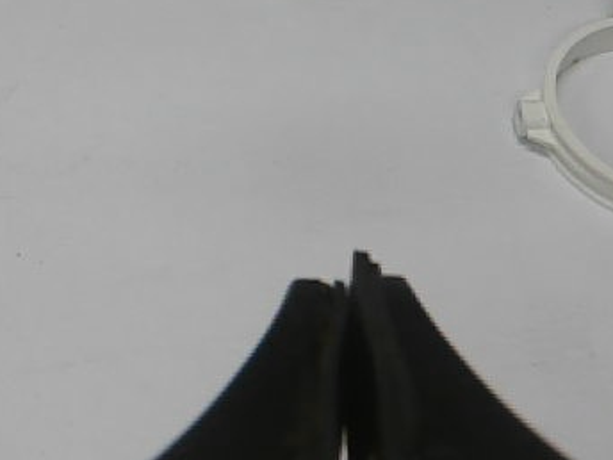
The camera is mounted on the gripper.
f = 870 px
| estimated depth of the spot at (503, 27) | 47.0 cm. |
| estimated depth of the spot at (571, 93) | 44.5 cm. |
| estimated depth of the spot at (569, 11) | 47.7 cm. |
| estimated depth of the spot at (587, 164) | 40.0 cm. |
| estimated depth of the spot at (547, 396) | 35.8 cm. |
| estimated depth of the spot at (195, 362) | 36.4 cm. |
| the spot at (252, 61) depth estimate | 45.2 cm. |
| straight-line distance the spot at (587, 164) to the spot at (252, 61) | 17.7 cm. |
